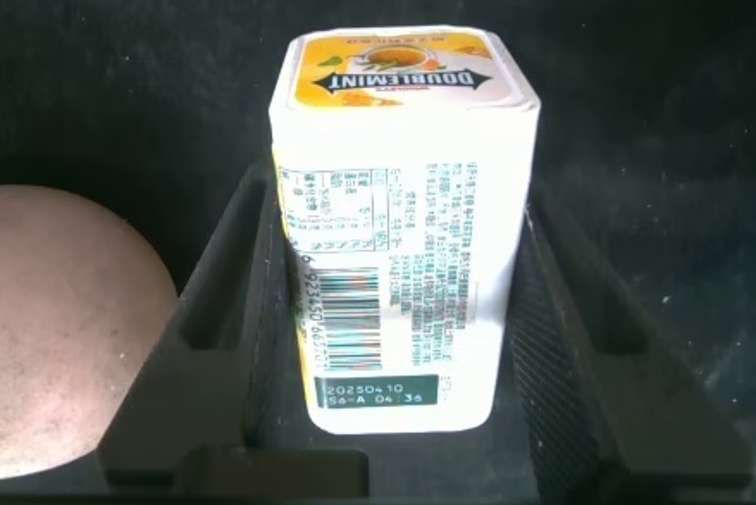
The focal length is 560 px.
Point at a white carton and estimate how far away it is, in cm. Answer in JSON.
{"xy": [407, 102], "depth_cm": 9.8}
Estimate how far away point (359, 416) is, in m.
0.136
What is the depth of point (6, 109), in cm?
12.2
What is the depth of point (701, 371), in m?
0.159
